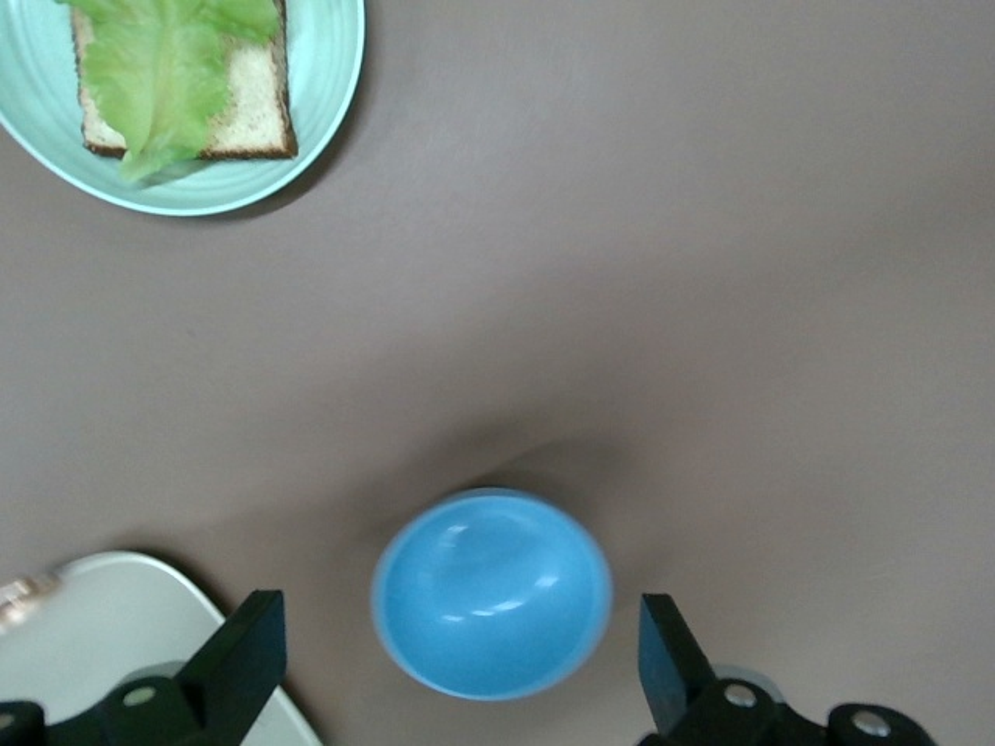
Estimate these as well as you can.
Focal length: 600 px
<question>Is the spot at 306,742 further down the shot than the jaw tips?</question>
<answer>yes</answer>
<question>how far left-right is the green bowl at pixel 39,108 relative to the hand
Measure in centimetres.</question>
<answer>left by 23cm</answer>
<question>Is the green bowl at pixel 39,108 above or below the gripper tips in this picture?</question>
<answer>above</answer>
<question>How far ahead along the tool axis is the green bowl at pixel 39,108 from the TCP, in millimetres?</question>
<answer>about 162mm</answer>
